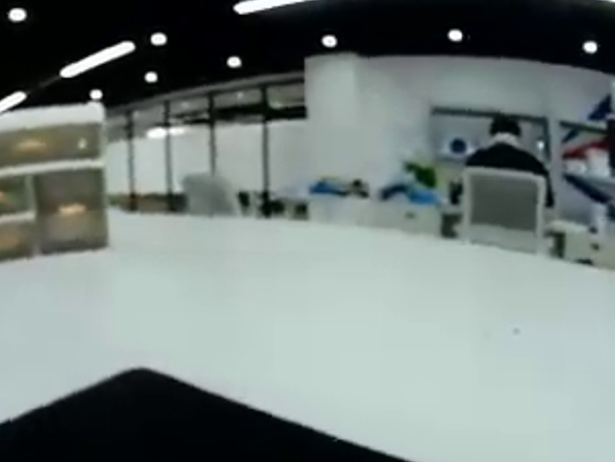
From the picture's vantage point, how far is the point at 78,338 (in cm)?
27.2

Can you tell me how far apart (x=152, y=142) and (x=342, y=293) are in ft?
21.365

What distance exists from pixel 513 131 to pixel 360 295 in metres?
2.198

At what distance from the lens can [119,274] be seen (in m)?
0.470

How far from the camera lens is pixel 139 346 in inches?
10.44

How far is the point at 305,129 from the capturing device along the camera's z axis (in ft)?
19.322

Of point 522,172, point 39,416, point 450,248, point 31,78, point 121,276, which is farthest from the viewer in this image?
point 31,78

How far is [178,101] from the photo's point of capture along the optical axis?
6263mm

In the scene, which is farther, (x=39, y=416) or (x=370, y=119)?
(x=370, y=119)

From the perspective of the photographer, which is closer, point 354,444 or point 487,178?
point 354,444

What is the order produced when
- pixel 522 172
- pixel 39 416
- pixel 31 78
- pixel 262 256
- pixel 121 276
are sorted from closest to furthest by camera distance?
pixel 39 416 → pixel 121 276 → pixel 262 256 → pixel 522 172 → pixel 31 78

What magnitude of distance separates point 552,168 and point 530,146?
0.336 m

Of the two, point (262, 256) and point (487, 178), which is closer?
point (262, 256)

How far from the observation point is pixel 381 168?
5.242 meters

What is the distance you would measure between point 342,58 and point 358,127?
3.028ft

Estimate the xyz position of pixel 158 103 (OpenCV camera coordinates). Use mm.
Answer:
(-2158, -2045, 6218)

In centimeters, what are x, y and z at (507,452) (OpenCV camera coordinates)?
(10.2, 9.5, 17.1)

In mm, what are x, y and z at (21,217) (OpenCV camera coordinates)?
(-399, -36, 521)

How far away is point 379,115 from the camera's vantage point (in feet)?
17.071

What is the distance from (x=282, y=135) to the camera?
19.787 ft

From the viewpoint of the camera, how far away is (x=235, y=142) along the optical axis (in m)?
6.235

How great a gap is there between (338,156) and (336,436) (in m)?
5.291

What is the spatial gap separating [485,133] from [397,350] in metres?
5.016
